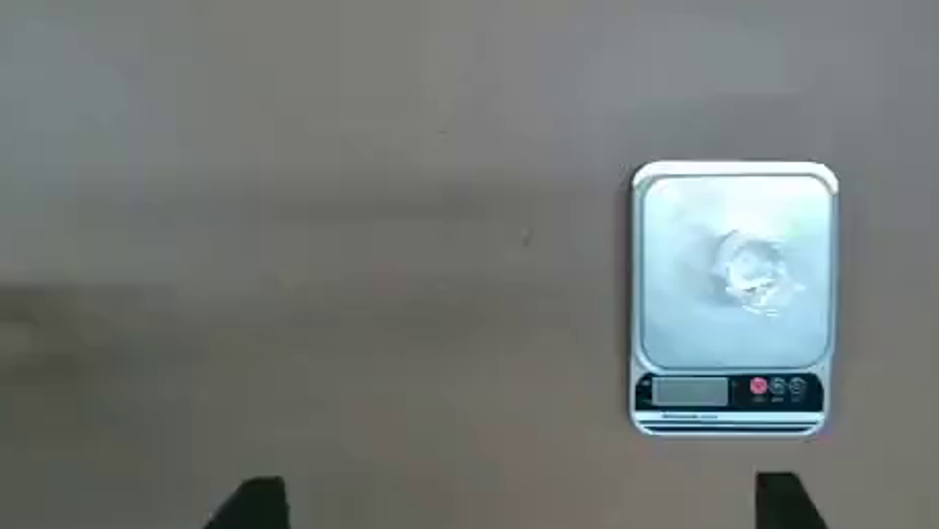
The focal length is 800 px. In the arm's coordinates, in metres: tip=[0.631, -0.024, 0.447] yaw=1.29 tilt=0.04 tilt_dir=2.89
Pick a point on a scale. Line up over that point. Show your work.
Scale: at (737, 238)
Going straight down, the gripper lands at: (564, 231)
Offset right in the image: about 0.121 m
Offset up in the image: about -0.002 m
Image right, in the arm's axes = (cos(yaw), sin(yaw)) = (cos(1.29), sin(1.29)) = (0.277, 0.961)
Image up, in the arm's axes = (-sin(yaw), cos(yaw)) = (-0.961, 0.277)
Move = offset right * image right + offset up * image up = 0.121 * (0.277, 0.961) + (-0.002) * (-0.961, 0.277) = (0.035, 0.116) m
Goal = tip + move = (0.631, -0.024) + (0.035, 0.116) = (0.666, 0.092) m
Distance to move = sqrt(0.035^2 + 0.116^2) = 0.121 m
Lined up before the move (within 0.02 m)? 0.121 >= 0.02, so no
